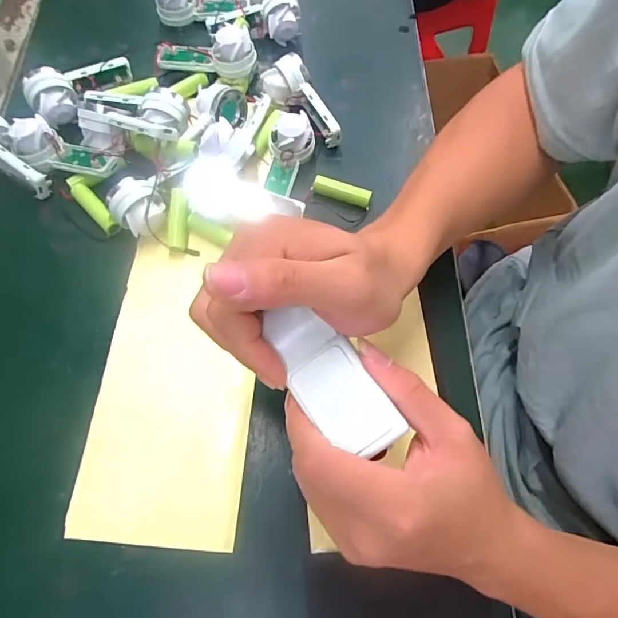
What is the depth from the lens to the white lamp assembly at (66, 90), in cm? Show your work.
Edges: (26, 102), (130, 64)
Real size parallel to the image plane: about 9.9 cm
Size in pixels = sqrt((130 - 26)^2 + (102 - 64)^2) = 111 px
Focal length: about 440 px
Distance from the camera = focal length * real size / size in pixels = 440 * 9.9 / 111 = 39.2 cm
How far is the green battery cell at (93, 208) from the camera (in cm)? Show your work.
Edges: (68, 181), (116, 233)
Real size parallel to the image plane: about 5.7 cm
Size in pixels = sqrt((116 - 68)^2 + (233 - 181)^2) = 71 px
Distance from the camera = focal length * real size / size in pixels = 440 * 5.7 / 71 = 35.3 cm
